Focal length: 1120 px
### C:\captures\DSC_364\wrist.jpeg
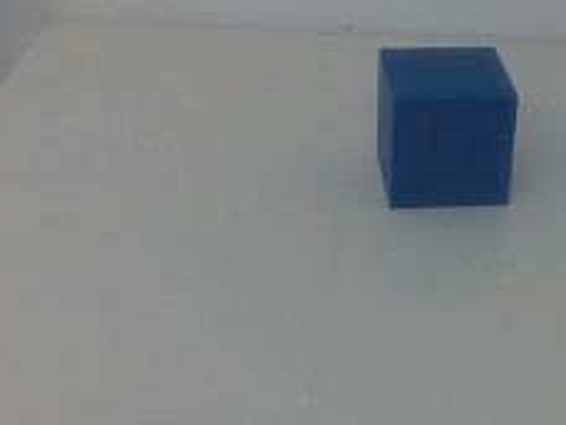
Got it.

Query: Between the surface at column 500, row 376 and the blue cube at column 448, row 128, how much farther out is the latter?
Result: 7.1 cm.
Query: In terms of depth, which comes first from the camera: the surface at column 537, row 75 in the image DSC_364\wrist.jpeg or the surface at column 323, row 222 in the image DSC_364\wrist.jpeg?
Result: The surface at column 323, row 222 in the image DSC_364\wrist.jpeg.
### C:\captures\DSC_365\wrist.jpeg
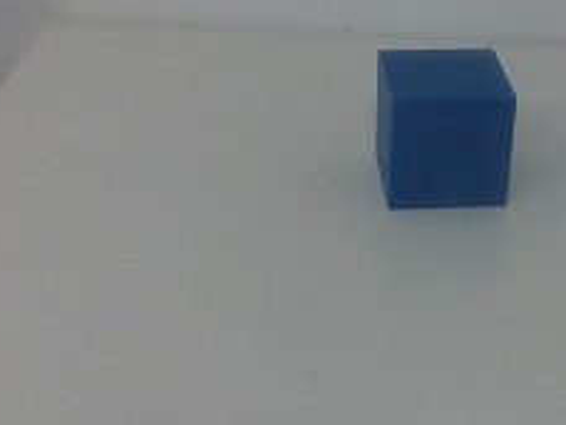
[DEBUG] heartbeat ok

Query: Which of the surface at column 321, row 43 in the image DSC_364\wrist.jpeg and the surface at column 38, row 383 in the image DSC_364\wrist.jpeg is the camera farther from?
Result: The surface at column 321, row 43 in the image DSC_364\wrist.jpeg.
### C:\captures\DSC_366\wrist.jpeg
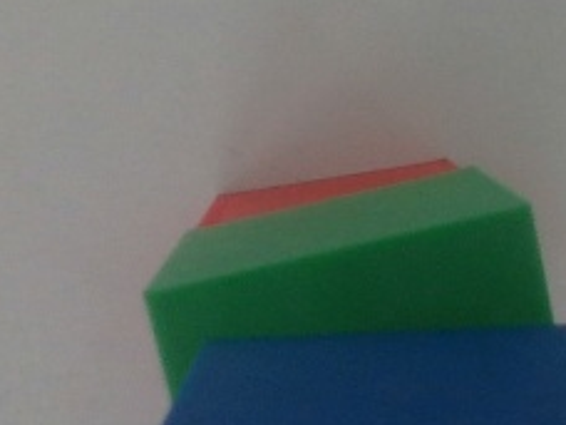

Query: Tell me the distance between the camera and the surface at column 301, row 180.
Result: 24.1 cm.
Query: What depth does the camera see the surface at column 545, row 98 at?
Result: 23.8 cm.
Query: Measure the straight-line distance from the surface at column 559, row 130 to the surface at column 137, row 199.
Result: 9.1 cm.
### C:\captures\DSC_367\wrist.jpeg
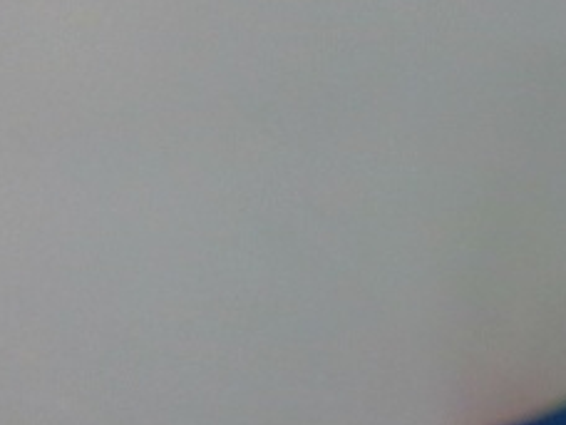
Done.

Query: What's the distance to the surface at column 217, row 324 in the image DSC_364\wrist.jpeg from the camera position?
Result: 40.9 cm.
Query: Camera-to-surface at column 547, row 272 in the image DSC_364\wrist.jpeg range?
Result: 42.8 cm.
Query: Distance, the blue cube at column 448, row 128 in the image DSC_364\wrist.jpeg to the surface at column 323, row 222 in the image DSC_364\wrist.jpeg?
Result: 6.5 cm.
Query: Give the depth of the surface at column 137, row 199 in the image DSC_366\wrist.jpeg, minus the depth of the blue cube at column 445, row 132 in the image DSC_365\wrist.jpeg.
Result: -20.8 cm.
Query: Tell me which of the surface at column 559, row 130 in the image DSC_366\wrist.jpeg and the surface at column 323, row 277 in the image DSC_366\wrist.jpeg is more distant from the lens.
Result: The surface at column 559, row 130 in the image DSC_366\wrist.jpeg.
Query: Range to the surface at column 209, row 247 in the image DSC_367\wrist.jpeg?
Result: 43.1 cm.
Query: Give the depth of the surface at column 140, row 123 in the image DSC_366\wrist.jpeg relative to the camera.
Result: 23.9 cm.
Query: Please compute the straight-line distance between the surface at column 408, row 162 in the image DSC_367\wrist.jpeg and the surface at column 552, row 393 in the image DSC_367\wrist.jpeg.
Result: 10.4 cm.
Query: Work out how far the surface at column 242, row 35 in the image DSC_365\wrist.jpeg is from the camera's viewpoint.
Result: 64.4 cm.
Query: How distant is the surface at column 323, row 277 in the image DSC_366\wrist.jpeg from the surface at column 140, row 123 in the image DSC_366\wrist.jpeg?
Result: 9.9 cm.
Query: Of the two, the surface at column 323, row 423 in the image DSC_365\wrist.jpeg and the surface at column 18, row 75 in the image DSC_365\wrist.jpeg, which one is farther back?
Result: The surface at column 18, row 75 in the image DSC_365\wrist.jpeg.
